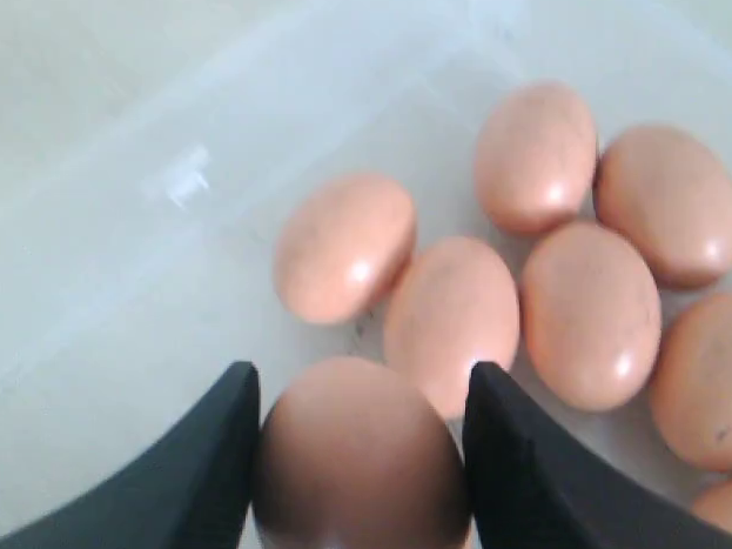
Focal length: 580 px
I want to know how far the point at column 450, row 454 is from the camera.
About 10.4 centimeters.
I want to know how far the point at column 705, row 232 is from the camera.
About 19.1 centimeters.
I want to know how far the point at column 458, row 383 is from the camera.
About 18.0 centimeters.
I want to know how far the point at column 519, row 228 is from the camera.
About 20.9 centimeters.
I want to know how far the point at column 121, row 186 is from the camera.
About 25.2 centimeters.
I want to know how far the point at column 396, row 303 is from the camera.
About 18.9 centimeters.
